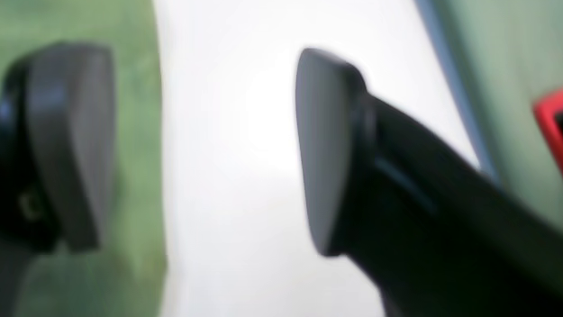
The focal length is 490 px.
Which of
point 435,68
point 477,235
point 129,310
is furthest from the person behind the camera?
point 435,68

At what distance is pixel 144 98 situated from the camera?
0.17 metres

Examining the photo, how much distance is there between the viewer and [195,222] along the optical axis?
7.02 inches

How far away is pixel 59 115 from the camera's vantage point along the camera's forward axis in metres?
0.08

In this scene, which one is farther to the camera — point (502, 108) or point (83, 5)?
point (502, 108)

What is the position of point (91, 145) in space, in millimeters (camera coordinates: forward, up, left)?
(88, 2, 36)

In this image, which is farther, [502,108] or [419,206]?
[502,108]

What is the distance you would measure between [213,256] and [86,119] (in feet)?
0.34

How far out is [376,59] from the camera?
8.51 inches

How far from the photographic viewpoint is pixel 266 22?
197 mm

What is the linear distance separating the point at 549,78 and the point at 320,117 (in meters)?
0.19

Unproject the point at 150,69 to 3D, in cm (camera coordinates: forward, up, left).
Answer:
(17.5, 3.3, 4.8)

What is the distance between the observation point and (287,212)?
7.62 inches

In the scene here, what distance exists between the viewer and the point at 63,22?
0.537 feet

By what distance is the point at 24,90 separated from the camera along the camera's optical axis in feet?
0.25

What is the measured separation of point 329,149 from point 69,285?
109 millimetres

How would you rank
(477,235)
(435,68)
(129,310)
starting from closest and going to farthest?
(477,235) < (129,310) < (435,68)

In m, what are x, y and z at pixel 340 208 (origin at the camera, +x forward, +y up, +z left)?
(0.090, -0.009, -0.010)

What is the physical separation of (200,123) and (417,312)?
0.12 metres

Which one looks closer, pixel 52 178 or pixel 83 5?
pixel 52 178

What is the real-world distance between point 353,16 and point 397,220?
0.15 meters

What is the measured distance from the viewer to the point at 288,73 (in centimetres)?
19.9

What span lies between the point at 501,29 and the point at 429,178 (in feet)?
0.62
